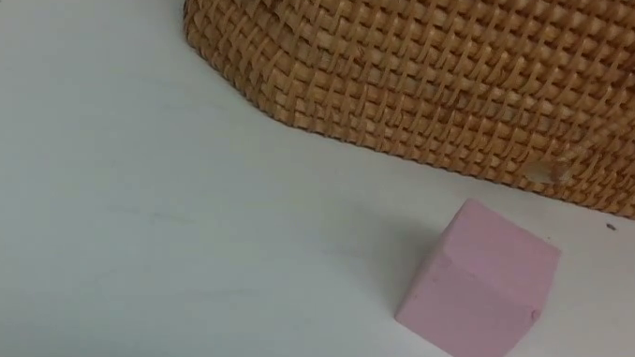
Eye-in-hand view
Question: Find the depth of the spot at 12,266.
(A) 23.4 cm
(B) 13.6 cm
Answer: A

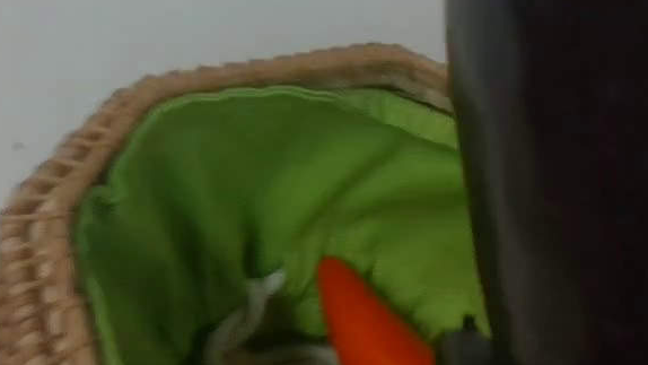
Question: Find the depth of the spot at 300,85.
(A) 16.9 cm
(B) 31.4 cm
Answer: B

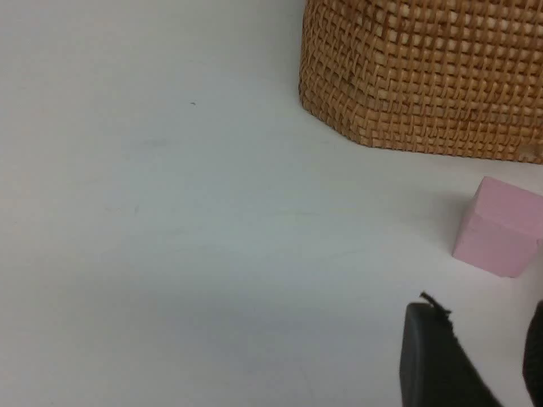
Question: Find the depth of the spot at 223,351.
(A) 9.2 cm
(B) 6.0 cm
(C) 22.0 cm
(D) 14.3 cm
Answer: C

